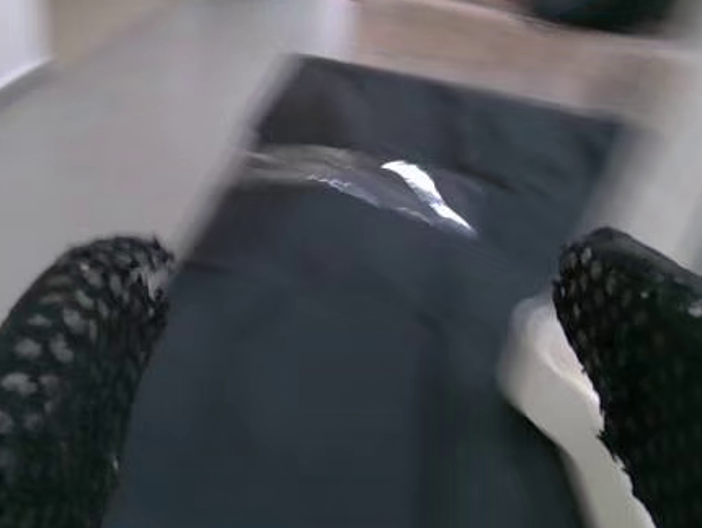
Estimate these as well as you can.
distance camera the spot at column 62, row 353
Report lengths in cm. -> roughly 6.5 centimetres
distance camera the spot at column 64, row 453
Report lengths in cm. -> roughly 6.2 centimetres
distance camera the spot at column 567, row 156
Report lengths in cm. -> roughly 50.7 centimetres
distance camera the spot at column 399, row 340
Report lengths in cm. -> roughly 31.1 centimetres
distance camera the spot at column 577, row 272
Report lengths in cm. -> roughly 9.5 centimetres
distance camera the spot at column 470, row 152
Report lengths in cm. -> roughly 48.0 centimetres
